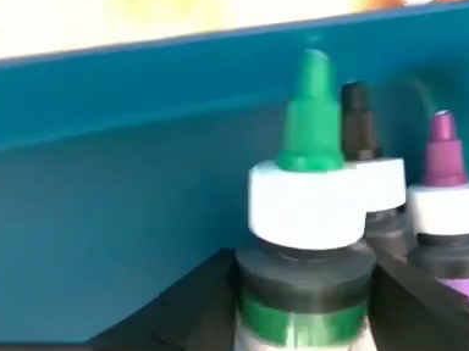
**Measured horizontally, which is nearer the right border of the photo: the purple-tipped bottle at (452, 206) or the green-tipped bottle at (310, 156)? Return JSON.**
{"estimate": "the purple-tipped bottle"}

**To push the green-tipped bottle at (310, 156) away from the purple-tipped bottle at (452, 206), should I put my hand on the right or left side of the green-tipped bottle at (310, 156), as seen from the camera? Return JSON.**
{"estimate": "right"}

